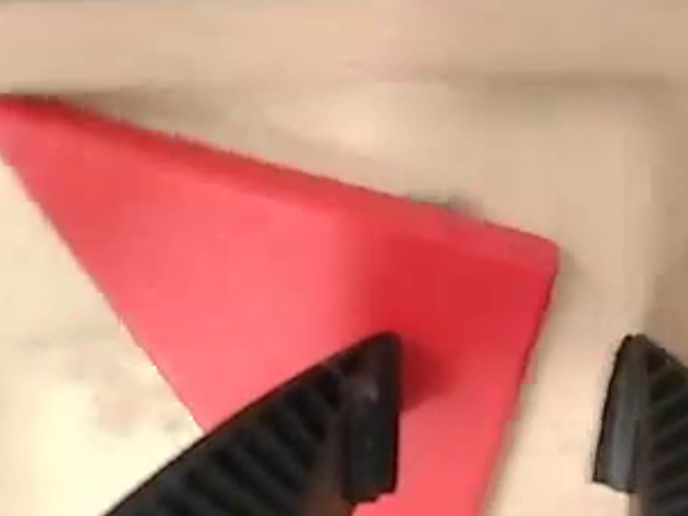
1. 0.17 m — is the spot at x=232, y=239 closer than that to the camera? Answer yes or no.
yes
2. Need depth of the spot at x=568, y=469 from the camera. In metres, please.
roughly 0.14 m
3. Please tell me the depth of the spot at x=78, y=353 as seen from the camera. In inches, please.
roughly 6 in
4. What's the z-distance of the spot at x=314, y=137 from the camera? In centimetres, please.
roughly 12 cm
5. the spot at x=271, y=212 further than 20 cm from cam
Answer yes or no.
no
